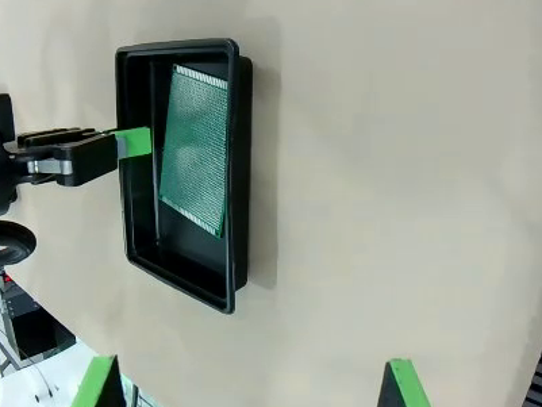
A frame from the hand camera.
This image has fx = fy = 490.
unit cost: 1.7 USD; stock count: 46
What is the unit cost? The unit cost is 1.7 USD.
What distance is there between the spot at pixel (372, 372) and the tray at pixel (243, 168)? (in centimetres) Close to 16.1cm.
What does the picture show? A robot gripper with a green tip reaches the edge of a black tray holding a green perforated board on a pale surface.
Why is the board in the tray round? The board in the tray isn't round; it's rectangular.
How far is it from the spot at pixel (481, 49) over to the spot at pixel (216, 103)? (in centimetres) Best guess: 19.3cm.
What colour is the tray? The tray is black.
